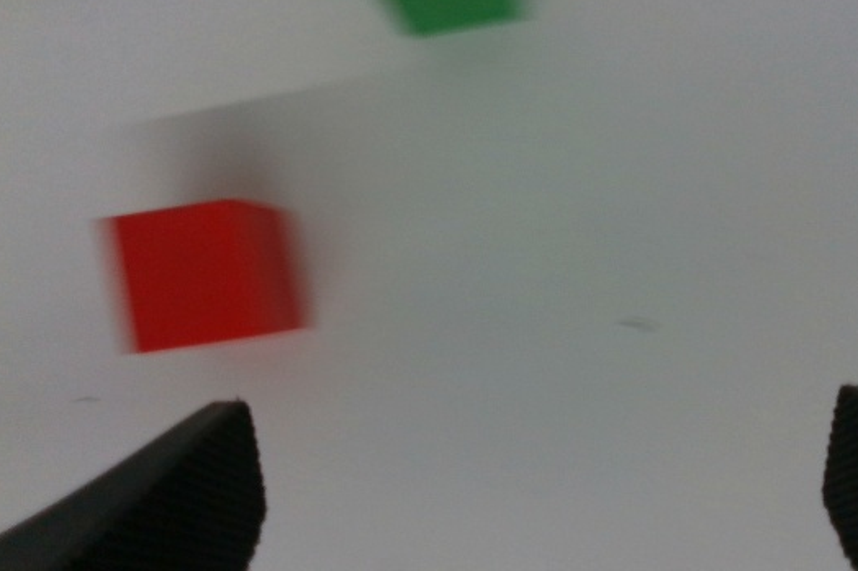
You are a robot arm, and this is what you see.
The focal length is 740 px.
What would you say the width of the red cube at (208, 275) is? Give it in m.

0.049 m

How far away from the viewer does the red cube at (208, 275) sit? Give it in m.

0.258 m

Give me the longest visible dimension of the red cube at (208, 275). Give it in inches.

2.8 in

